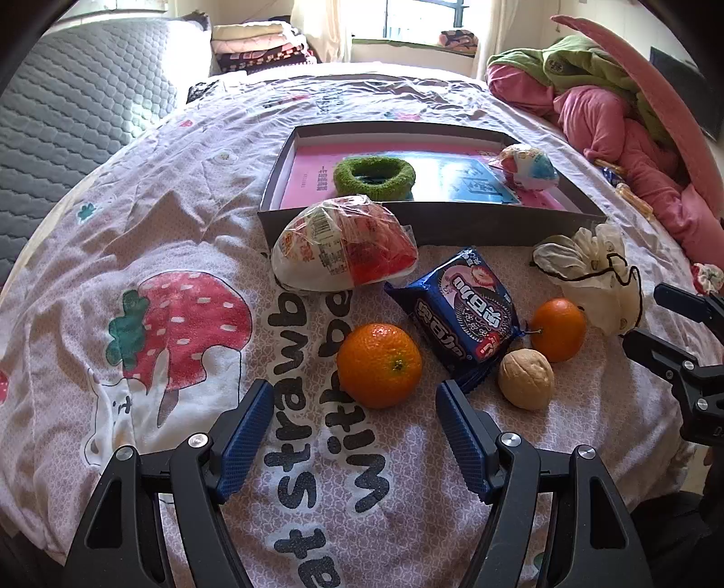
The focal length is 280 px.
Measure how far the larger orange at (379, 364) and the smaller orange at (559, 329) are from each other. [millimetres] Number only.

108

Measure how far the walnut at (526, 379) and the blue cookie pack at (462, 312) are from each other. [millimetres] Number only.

47

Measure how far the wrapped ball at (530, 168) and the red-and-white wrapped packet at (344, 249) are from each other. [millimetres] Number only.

225

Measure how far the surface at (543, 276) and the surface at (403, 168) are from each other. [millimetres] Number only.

144

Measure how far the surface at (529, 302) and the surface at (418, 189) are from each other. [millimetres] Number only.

140

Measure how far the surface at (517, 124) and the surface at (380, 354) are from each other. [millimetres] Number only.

671

